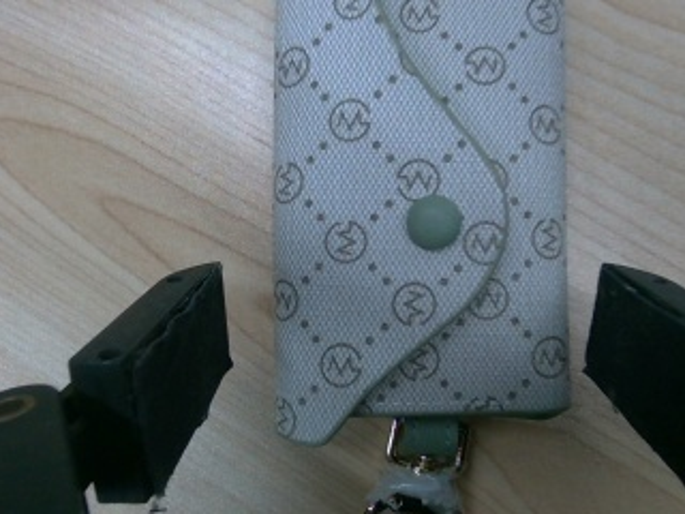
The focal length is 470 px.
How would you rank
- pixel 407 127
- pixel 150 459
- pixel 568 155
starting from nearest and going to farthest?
pixel 150 459, pixel 407 127, pixel 568 155

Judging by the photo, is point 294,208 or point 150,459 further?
point 294,208

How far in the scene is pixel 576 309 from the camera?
11.1 centimetres

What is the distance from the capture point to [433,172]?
0.292 ft

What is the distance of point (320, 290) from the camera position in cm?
9.2

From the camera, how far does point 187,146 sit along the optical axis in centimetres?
12.0

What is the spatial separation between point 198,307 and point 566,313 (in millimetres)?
73

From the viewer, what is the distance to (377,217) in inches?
3.57

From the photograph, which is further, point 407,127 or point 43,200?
point 43,200

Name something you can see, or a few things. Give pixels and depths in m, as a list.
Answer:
- pouch (420, 215): 0.089 m

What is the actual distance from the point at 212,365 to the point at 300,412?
20mm

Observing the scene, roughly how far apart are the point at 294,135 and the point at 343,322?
0.039 metres

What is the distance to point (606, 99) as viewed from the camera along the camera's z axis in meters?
0.111

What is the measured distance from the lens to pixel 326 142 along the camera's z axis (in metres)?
0.093

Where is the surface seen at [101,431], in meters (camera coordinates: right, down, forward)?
(-0.032, 0.023, 0.063)

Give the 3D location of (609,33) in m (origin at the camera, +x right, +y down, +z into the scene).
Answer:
(0.066, -0.056, 0.111)

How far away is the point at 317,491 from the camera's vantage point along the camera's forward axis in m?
0.115
